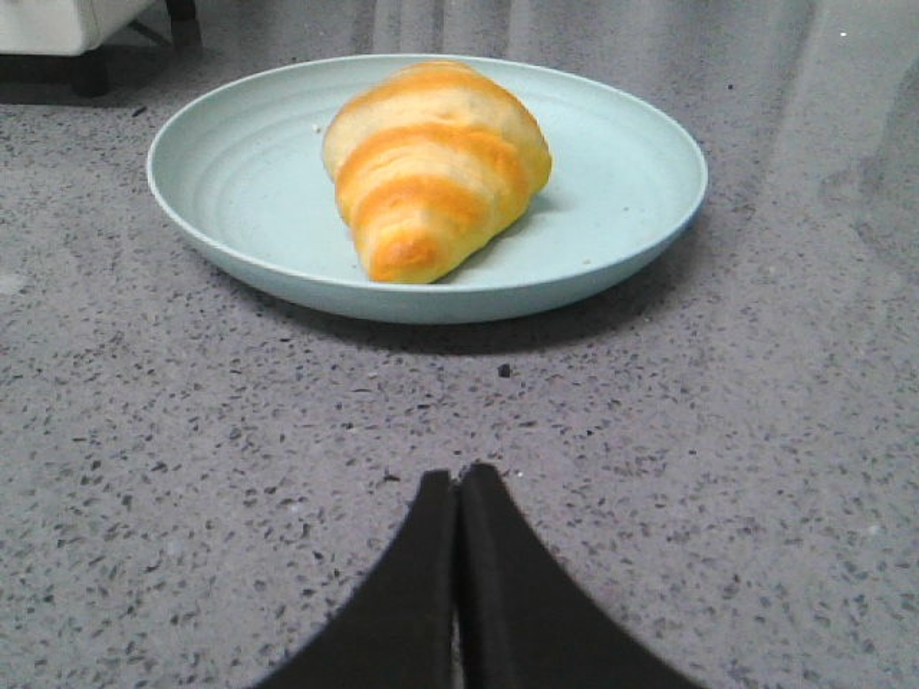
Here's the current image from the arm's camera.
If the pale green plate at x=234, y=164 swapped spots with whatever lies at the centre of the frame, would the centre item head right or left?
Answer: left
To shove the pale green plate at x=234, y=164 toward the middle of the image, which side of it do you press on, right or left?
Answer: left
